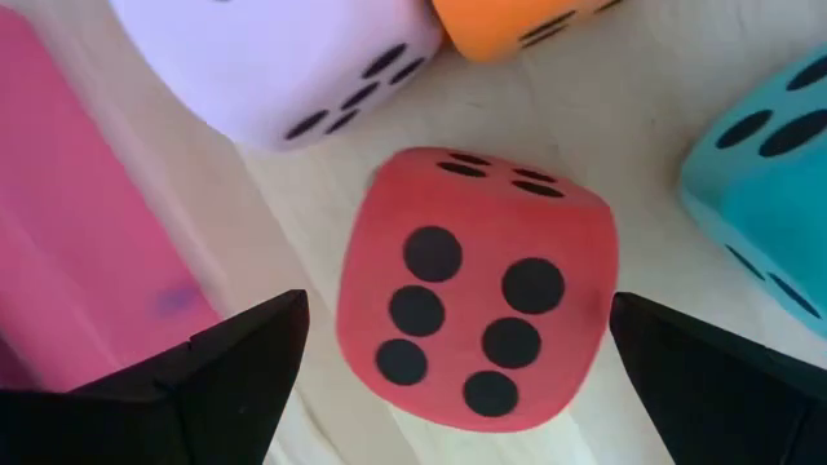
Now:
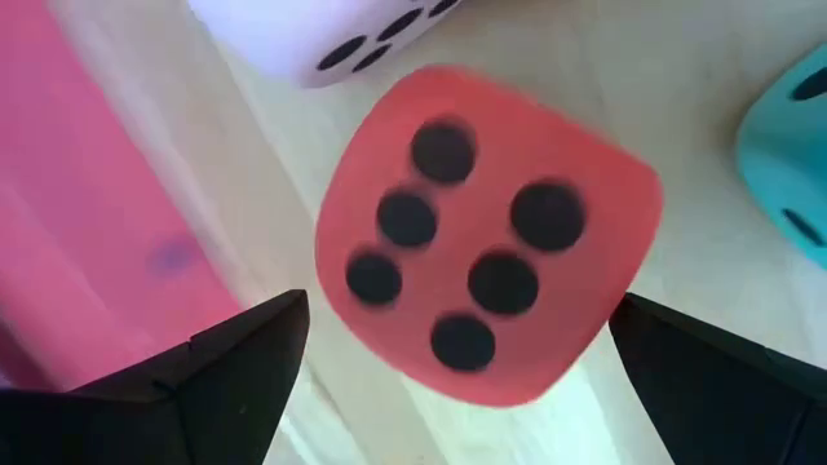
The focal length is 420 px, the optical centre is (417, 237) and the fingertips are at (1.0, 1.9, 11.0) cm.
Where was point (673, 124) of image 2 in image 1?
[624, 166]
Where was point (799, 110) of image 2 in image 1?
[724, 159]
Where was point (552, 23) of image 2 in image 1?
[507, 82]
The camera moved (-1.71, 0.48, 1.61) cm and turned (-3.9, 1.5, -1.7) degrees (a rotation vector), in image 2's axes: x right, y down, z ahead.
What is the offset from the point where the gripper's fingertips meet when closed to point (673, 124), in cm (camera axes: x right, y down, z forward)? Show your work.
Same point in image 1: (624, 166)
Lens distortion: small
Corrected for the turn = (624, 166) rotated by (3.9, -1.5, 1.7) degrees = (616, 143)
Shift in x = 616 - 673 = -57 px
Pixels from centre = 616 - 417 = 199 px
Depth = (focal length × move right - pixels from centre × move ahead) / shift = (420 × (-1.71) - 199 × 1.61) / (-57) = (-718.2 - 320.39) / (-57) = -1038.59 / (-57) = 18.2 cm
Right of the camera ≈ 11.3 cm
Down from the camera ≈ -4.9 cm
Offset = (right, down, depth) - fingertips = (11.3, -4.9, 18.2) - (1.0, 1.9, 11.0) = (10.3, -6.8, 7.2) cm
If I closed now, would that point be between the fingertips? no
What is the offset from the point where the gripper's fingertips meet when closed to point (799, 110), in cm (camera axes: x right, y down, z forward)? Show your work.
Same point in image 1: (724, 159)
Lens distortion: small
Corrected for the turn = (724, 159) rotated by (3.9, -1.5, 1.7) degrees = (714, 140)
Shift in x = 714 - 799 = -85 px
Pixels from centre = 714 - 417 = 297 px
Depth = (focal length × move right - pixels from centre × move ahead) / shift = (420 × (-1.71) - 297 × 1.61) / (-85) = (-718.2 - 478.17) / (-85) = -1196.37 / (-85) = 14.1 cm
Right of the camera ≈ 13.0 cm
Down from the camera ≈ -4.3 cm
Offset = (right, down, depth) - fingertips = (13.0, -4.3, 14.1) - (1.0, 1.9, 11.0) = (12.0, -6.2, 3.1) cm
If I closed now, would that point be between the fingertips? no
